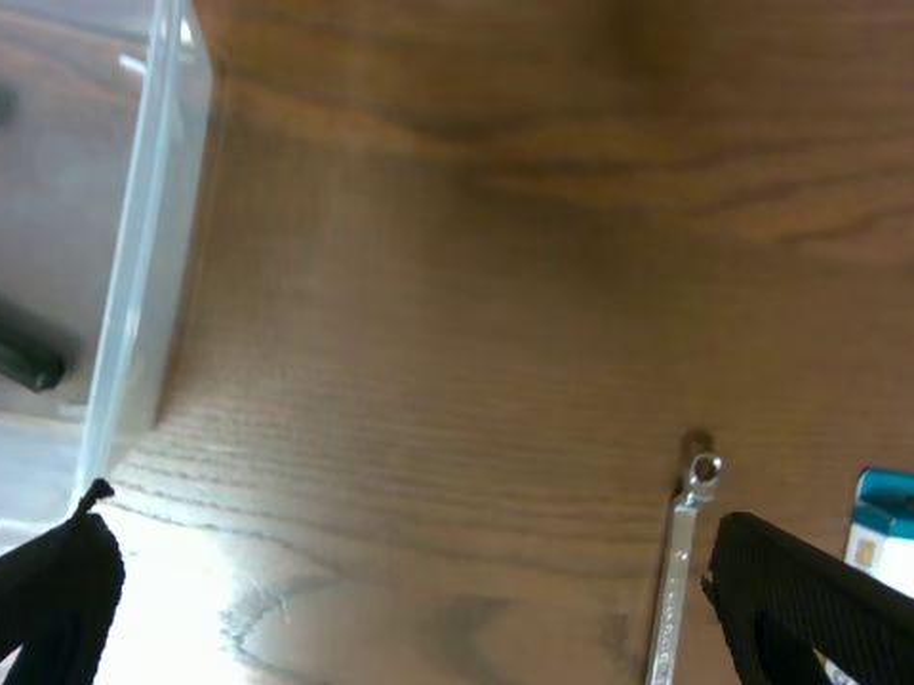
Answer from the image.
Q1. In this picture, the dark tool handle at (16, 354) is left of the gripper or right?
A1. Left, that's it.

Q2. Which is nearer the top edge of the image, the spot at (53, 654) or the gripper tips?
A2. The gripper tips are closer to the top edge than the spot at (53, 654).

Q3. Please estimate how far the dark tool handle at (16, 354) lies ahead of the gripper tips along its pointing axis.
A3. 138 millimeters.

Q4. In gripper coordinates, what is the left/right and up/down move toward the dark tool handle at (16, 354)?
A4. Shift 151 millimeters to the left and 32 millimeters down.

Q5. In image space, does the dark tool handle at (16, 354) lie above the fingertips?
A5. Yes.

